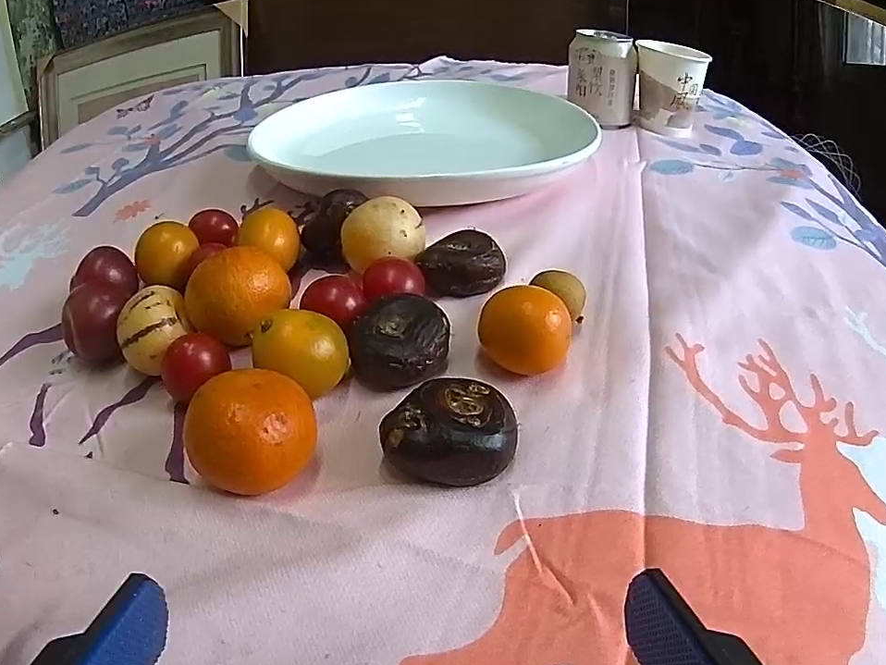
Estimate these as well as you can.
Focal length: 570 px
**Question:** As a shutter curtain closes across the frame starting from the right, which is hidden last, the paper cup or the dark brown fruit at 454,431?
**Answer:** the dark brown fruit

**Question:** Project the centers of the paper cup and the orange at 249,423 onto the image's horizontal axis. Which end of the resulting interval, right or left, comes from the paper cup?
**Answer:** right

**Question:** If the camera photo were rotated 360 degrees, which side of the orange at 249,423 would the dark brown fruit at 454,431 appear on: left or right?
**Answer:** right

